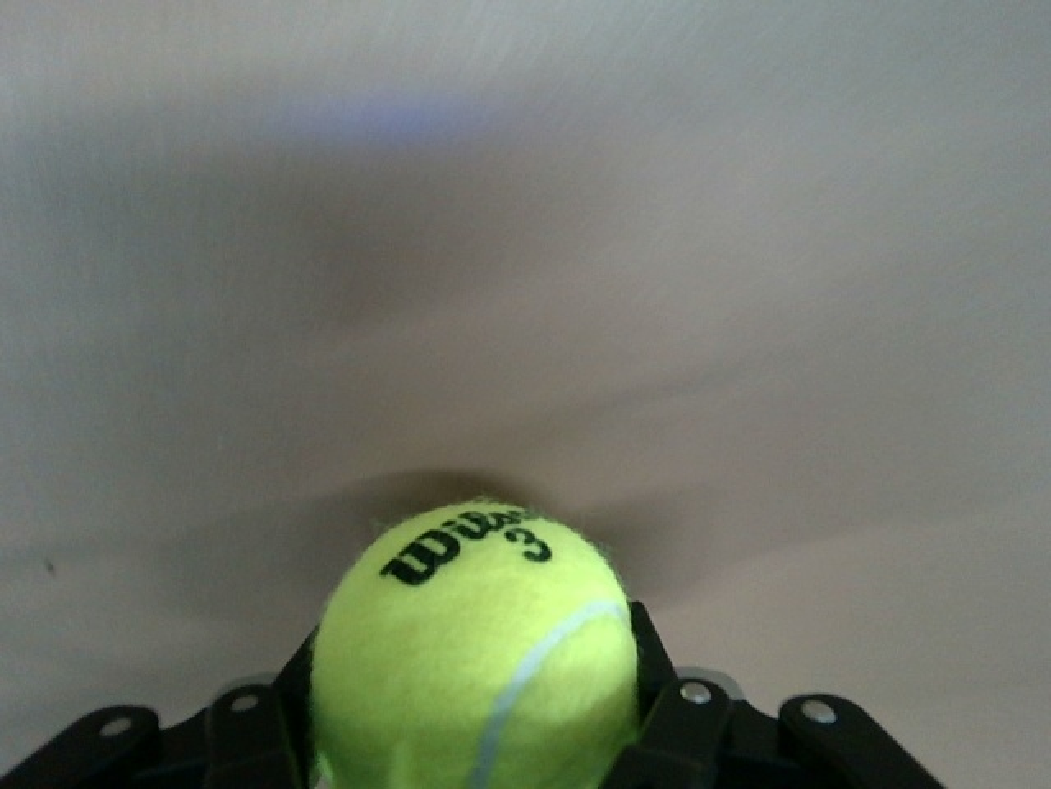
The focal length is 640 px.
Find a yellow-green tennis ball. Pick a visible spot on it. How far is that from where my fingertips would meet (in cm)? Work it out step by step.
Where the fingertips would meet: pixel (487, 628), depth ≈ 16.4 cm
Yellow-green tennis ball: pixel (477, 656), depth ≈ 11.0 cm
Forward = object depth - fingertip depth = 11.0 - 16.4 = -5.4 cm
Right of the fingertips ≈ 0.2 cm
Down from the fingertips ≈ -1.5 cm
Straight-line distance = √(forward² + right² + down²) = √((-5.4)² + 0.2² + (-1.5)²) = 5.6 cm
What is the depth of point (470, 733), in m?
0.107
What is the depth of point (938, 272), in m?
0.146
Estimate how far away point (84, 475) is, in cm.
14.9
